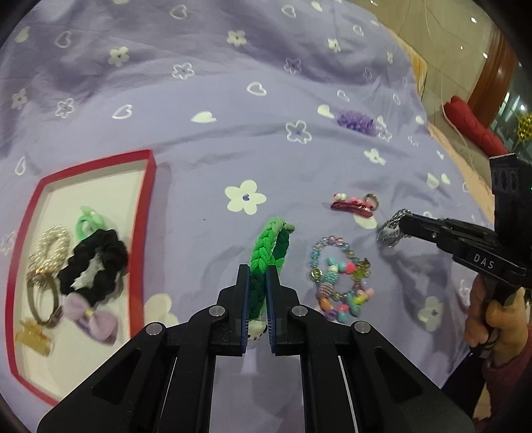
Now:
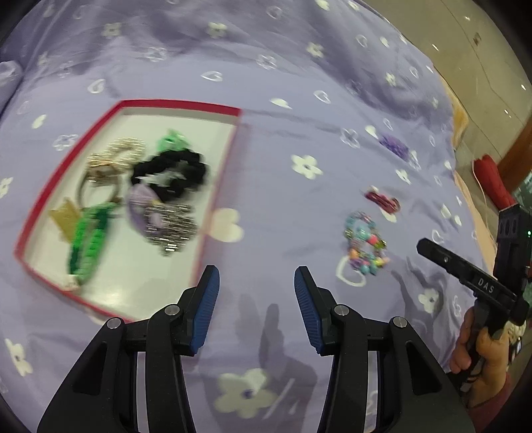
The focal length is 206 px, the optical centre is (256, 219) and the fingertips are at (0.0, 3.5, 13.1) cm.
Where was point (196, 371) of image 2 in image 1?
out of view
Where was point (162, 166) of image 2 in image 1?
[86, 259]
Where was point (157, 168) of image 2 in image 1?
[83, 262]
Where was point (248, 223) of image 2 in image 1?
[182, 309]
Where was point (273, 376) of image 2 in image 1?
out of view
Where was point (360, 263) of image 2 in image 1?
[335, 313]
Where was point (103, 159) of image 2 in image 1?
[38, 262]
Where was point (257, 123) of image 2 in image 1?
[177, 157]
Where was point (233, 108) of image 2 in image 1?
[142, 150]
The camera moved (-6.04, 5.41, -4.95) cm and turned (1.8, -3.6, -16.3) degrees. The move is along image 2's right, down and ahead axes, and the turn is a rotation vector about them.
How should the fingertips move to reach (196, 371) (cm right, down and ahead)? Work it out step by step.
In image 1: out of view, so can't triangulate
Estimated depth ≈ 11.1 cm
Right of the camera ≈ -4.3 cm
Down from the camera ≈ 10.7 cm
From the fingertips = (right, down, depth) − fingertips = (-4.3, 10.7, 11.1) − (0.0, 3.5, 13.1) = (-4.3, 7.2, -2.0) cm
If I closed now, would that point be between the fingertips? no
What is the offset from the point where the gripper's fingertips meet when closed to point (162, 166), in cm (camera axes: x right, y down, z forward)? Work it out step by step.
In image 1: (86, 259)
Lens distortion: too large to triangulate
Estimated depth ≈ 18.9 cm
Right of the camera ≈ -9.6 cm
Down from the camera ≈ -5.4 cm
From the fingertips = (right, down, depth) − fingertips = (-9.6, -5.4, 18.9) − (0.0, 3.5, 13.1) = (-9.6, -8.9, 5.8) cm
If I closed now, would that point be between the fingertips? no
